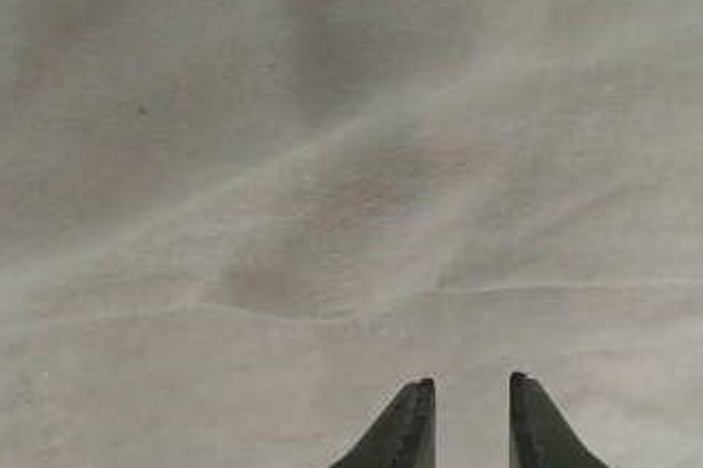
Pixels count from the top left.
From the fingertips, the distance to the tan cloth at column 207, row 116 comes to 67 millimeters.
